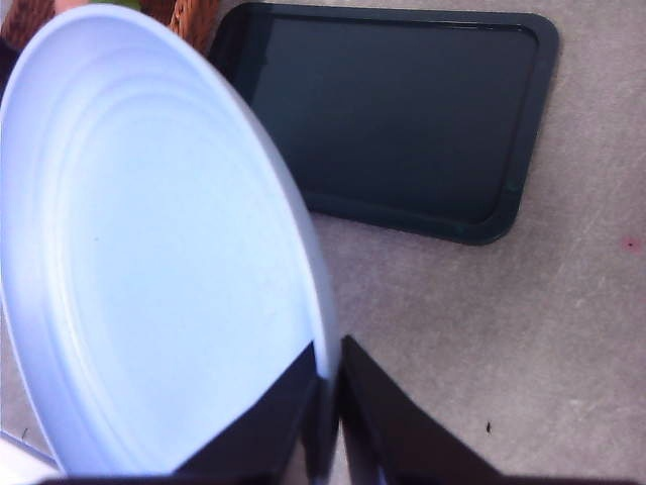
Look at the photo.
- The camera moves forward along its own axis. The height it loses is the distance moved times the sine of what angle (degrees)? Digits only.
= 66
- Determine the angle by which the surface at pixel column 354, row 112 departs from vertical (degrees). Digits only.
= 88
